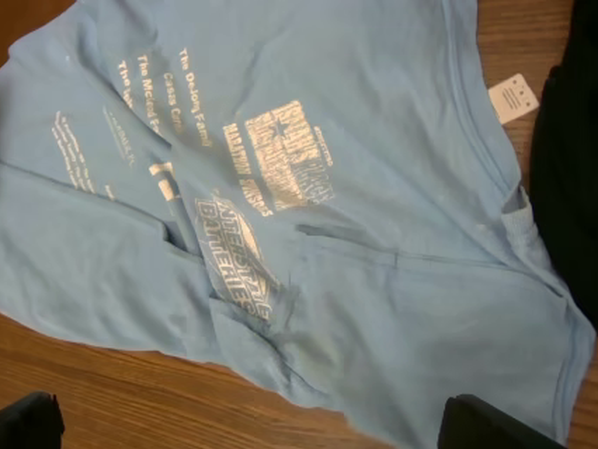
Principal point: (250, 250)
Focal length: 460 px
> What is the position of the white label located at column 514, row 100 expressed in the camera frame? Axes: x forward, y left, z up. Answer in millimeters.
297, -174, 99
